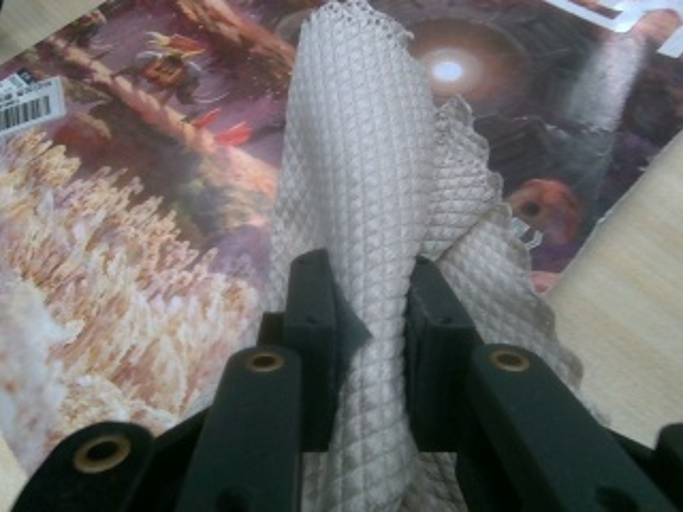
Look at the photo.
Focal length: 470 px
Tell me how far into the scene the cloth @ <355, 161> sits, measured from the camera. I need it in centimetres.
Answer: 8.9 cm
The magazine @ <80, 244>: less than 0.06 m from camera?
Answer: no
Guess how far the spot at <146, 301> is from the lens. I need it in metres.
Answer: 0.116 m
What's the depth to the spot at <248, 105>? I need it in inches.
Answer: 5.7 in
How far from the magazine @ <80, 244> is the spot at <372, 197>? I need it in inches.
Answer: 3.4 in
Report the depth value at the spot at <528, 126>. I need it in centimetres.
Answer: 13.9 cm
